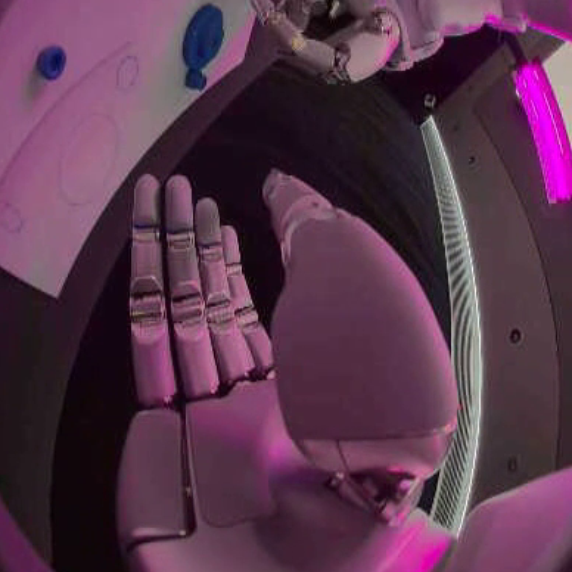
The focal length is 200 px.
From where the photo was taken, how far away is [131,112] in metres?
0.12

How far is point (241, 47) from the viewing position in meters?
0.22

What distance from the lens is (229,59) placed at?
215mm

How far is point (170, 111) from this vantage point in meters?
0.17
